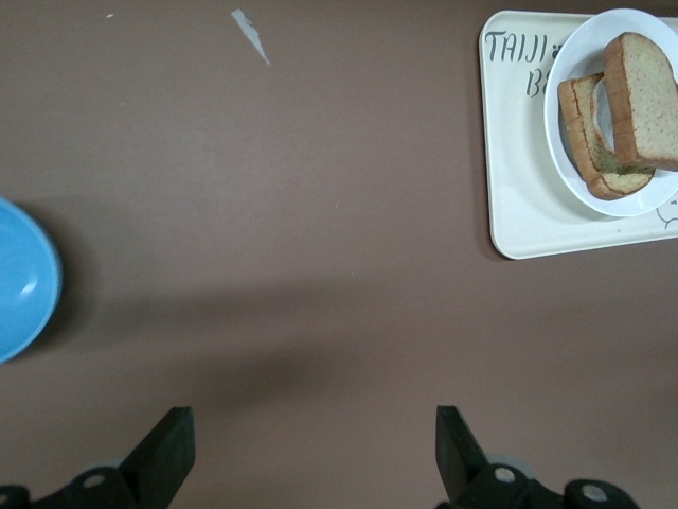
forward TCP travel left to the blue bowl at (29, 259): 16 cm
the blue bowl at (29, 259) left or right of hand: left
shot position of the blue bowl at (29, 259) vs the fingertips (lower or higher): higher
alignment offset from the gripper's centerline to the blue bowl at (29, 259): 24 cm left / 5 cm up
